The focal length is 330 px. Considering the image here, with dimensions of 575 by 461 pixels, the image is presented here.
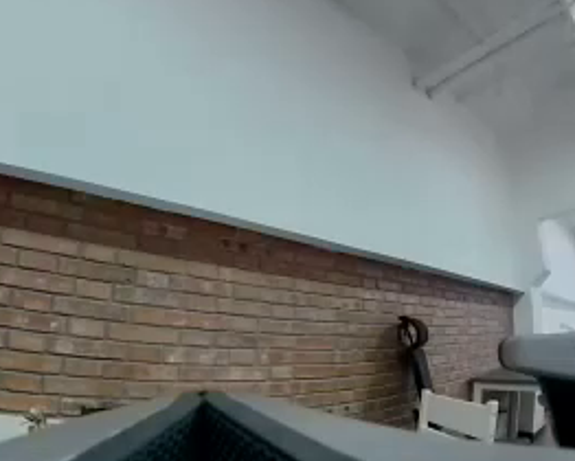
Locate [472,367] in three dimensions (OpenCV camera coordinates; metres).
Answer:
(1.363, 0.964, 2.278)

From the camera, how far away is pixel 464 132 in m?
2.85

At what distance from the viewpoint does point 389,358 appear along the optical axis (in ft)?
5.45

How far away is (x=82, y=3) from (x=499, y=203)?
346.6 centimetres

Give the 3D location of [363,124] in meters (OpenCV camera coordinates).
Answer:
(0.416, -0.559, 1.761)

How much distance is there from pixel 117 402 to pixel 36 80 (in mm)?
1021

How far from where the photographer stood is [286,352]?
1.27 metres

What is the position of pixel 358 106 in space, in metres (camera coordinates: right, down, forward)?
(0.407, -0.669, 1.790)

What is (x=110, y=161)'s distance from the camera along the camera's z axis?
0.85m

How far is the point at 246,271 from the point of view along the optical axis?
123.5 centimetres

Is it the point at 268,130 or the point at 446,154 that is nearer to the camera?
the point at 268,130

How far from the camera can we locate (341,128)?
63.62 inches

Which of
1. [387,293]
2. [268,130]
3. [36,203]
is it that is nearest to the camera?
[36,203]

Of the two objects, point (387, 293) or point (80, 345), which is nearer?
point (80, 345)

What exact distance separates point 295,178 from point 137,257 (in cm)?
67.9

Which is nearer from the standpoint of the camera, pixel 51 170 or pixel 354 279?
pixel 51 170

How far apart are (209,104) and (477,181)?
2.44 meters

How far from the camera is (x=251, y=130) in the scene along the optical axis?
4.046 feet

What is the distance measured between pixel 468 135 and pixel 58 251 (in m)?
3.26

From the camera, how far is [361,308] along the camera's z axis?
5.249 feet

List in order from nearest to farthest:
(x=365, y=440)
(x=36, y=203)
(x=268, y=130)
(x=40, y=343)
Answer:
1. (x=365, y=440)
2. (x=40, y=343)
3. (x=36, y=203)
4. (x=268, y=130)

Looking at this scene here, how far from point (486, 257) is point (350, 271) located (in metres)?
1.46

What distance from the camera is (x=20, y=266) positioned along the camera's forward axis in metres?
0.73
